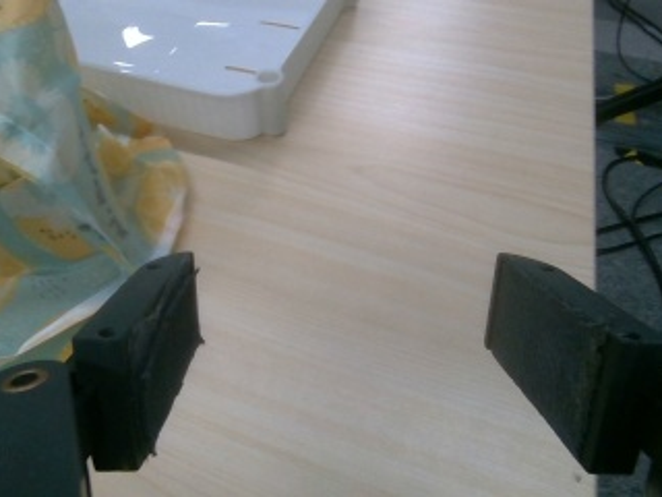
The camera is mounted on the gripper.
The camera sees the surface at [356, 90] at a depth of 309 millimeters.
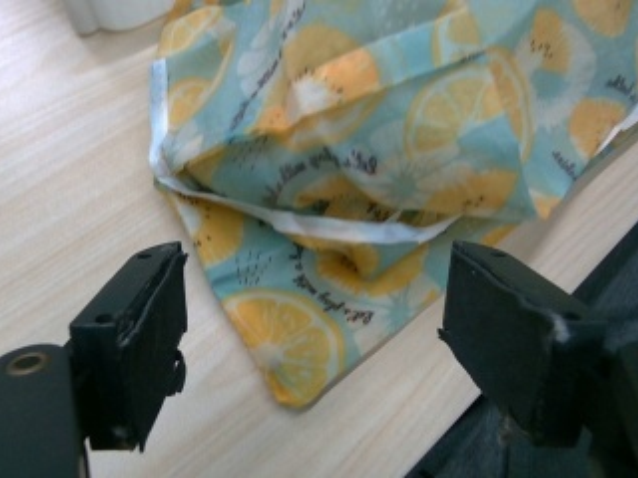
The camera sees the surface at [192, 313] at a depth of 167 millimeters.
